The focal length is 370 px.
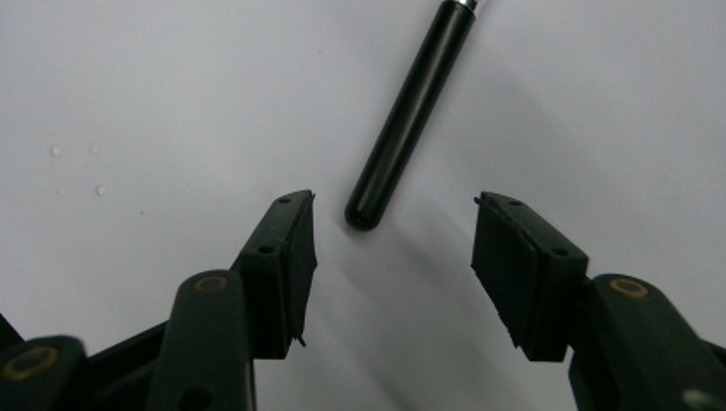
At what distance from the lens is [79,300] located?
13.1 centimetres

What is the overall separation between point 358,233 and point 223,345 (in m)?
0.075

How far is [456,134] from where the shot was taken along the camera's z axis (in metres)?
0.123

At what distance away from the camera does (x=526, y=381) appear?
0.121 metres

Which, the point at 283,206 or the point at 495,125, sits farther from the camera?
the point at 495,125

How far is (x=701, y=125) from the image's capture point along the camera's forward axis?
0.118 m

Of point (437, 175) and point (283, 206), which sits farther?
point (437, 175)

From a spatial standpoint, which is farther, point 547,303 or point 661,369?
point 547,303

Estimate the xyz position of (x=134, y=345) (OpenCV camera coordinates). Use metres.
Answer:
(-0.038, 0.024, 0.062)

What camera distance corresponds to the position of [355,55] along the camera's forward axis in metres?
0.125

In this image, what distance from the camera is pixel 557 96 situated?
0.396ft

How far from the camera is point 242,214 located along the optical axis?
0.418 ft

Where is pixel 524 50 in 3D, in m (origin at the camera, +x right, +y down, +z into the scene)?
(0.053, -0.051, 0.121)

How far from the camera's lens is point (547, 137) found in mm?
121

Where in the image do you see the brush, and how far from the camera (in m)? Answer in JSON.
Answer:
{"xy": [410, 110], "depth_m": 0.113}

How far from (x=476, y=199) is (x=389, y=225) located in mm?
29

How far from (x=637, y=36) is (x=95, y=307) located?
20.5 cm

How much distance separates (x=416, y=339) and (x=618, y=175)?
8.5cm
